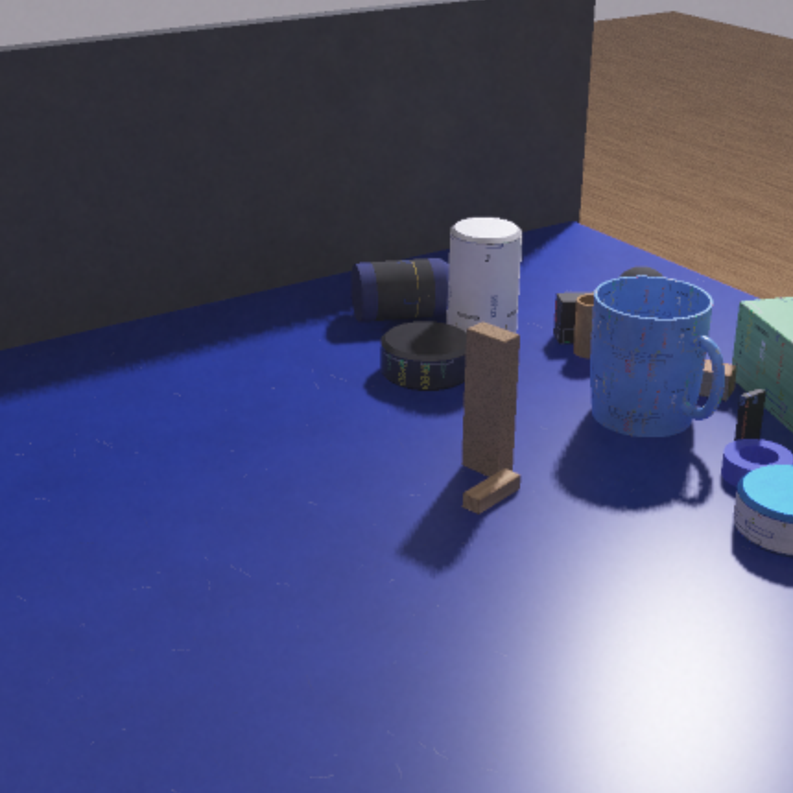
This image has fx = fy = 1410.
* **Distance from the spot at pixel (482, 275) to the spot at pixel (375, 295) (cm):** 13.3
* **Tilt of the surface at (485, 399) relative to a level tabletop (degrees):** 90
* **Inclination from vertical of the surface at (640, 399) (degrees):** 4
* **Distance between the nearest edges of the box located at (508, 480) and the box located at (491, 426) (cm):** 0.5
